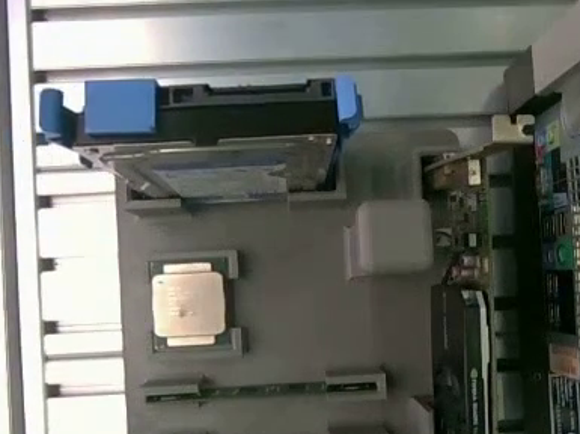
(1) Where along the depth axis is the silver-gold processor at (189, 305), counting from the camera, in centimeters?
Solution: Maybe 35.3 cm.
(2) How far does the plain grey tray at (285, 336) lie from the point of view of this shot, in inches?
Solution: Approximately 14.3 in.
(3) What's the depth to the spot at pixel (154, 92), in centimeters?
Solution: Roughly 22.6 cm.
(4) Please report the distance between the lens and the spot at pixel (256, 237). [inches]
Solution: That's 14.6 in.
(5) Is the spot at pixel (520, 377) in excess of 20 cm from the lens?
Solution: Yes.
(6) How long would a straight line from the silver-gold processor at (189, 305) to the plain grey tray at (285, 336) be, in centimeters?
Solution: About 6.2 cm, straight-line.
